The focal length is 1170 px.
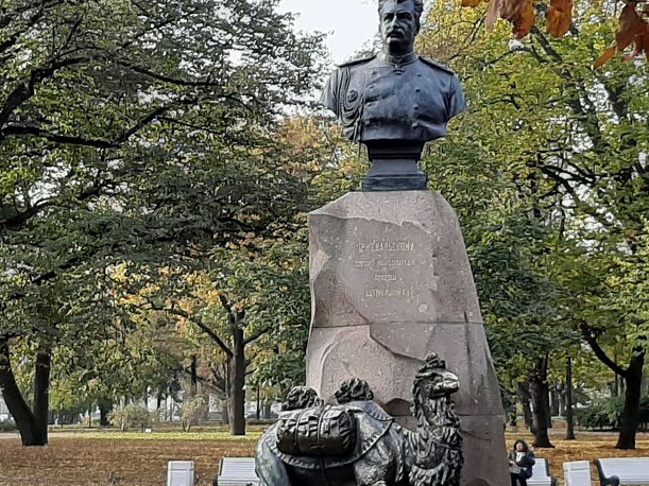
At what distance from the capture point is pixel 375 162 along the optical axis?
1091 cm

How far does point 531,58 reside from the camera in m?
30.9

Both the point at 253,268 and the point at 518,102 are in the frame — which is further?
the point at 518,102

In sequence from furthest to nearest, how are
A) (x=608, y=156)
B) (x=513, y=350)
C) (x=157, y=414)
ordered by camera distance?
1. (x=157, y=414)
2. (x=608, y=156)
3. (x=513, y=350)

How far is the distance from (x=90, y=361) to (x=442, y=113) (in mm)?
22915

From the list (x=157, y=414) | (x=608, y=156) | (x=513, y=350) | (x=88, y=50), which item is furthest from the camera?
(x=157, y=414)

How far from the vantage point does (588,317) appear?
30797 mm

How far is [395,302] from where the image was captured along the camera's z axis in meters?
10.1

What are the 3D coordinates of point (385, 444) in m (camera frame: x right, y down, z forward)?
(0.46, 1.54, 8.99)

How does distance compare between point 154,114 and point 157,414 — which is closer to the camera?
point 154,114

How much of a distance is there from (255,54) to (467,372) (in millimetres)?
14256

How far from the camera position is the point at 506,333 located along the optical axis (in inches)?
969

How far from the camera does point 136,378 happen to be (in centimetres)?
4648

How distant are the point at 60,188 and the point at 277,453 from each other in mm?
16807

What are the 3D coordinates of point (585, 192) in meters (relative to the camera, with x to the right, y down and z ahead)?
(7.24, -1.40, 32.65)

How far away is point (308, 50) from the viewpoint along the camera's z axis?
76.1 feet

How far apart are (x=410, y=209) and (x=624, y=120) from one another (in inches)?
871

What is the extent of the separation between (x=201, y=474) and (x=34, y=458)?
354 inches

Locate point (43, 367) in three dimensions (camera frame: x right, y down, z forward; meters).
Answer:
(-9.80, 4.35, 40.28)

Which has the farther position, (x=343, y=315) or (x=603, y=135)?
(x=603, y=135)

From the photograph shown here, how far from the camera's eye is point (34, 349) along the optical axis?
3153 centimetres

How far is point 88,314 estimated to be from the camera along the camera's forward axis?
22830 millimetres

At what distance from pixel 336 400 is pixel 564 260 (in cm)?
2154
